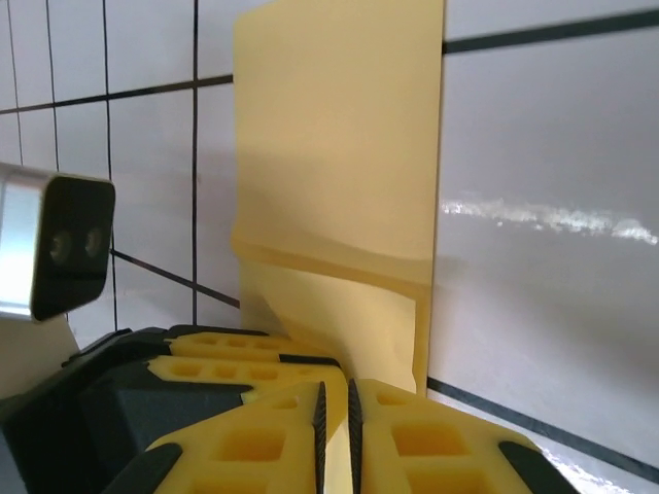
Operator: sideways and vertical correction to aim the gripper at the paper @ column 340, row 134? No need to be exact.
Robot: right 0 centimetres and up 5 centimetres
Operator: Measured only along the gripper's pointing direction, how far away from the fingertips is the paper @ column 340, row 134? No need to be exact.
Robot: 8 centimetres
